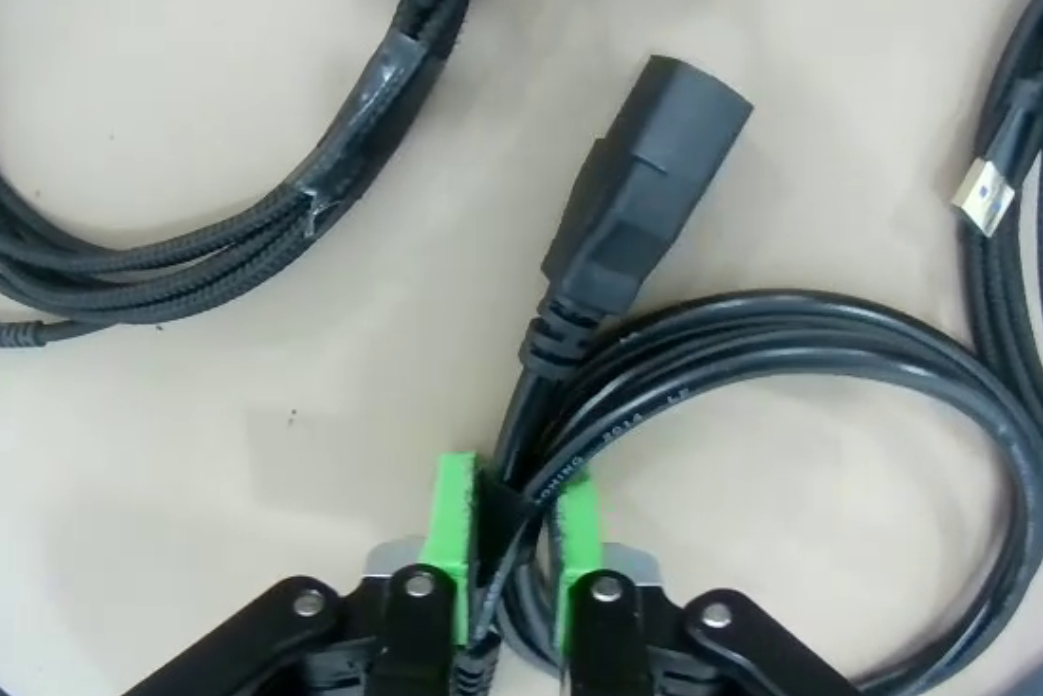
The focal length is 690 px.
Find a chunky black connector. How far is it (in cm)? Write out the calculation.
Position in the image: (643, 177)
Edge pixels: (567, 304), (706, 76)
Apparent size = √((706 − 567)² + (304 − 76)²) = 267 px
Real size ≈ 4.4 cm
Distance = focal length × real size ÷ apparent size = 690 × 4.4 ÷ 267 = 11.4 cm
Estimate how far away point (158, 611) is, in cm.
17.8
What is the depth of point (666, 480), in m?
0.151
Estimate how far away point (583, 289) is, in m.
0.114
